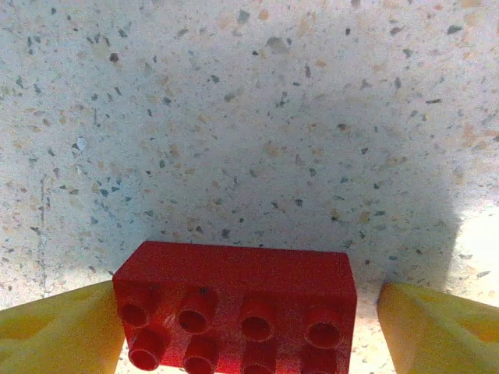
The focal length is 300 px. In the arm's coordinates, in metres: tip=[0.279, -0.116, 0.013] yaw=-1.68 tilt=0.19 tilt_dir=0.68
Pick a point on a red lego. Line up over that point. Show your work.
Red lego: at (203, 309)
Where the gripper would land: (253, 297)
Gap right in the picture ~ -0.010 m
Gap up in the picture ~ 0.009 m (measured parallel to the ground, though from here the point appears below the landing spot)
Picture right, in the arm's axes = (cos(yaw), sin(yaw)) = (cos(-1.68), sin(-1.68)) = (-0.109, -0.994)
Picture up, in the arm's axes = (-sin(yaw), cos(yaw)) = (0.994, -0.109)
Move = gap right * picture right + gap up * picture up = -0.010 * (-0.109, -0.994) + 0.009 * (0.994, -0.109) = (0.010, 0.009) m
Target = tip + move = (0.279, -0.116) + (0.010, 0.009) = (0.289, -0.107) m
Distance to move = sqrt(0.010**2 + 0.009**2) = 0.013 m
Lined up before the move (within 0.02 m)? 0.013 < 0.02, so yes
